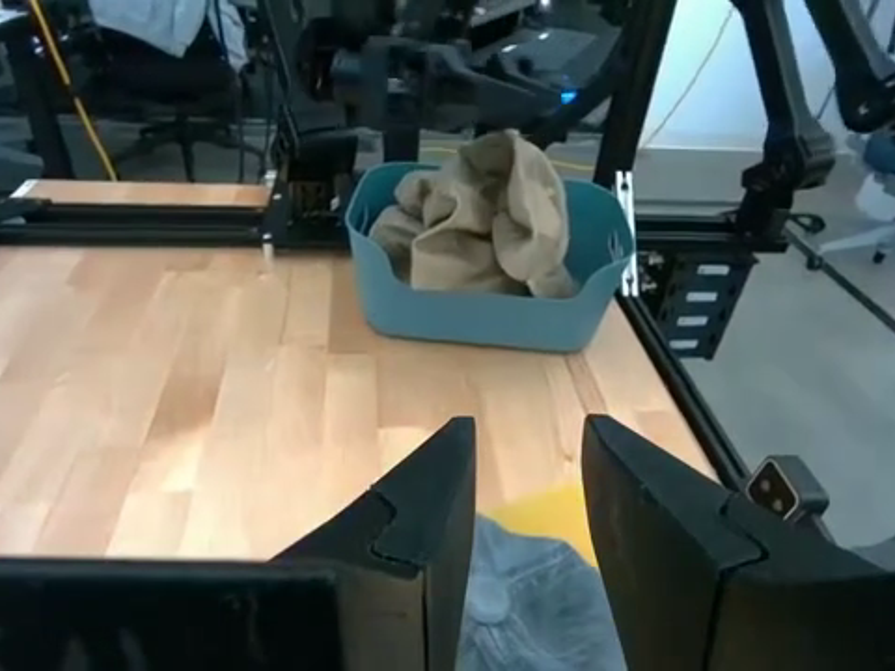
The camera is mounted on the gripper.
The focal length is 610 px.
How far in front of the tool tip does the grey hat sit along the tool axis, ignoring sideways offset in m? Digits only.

0.067

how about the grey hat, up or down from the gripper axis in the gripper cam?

down

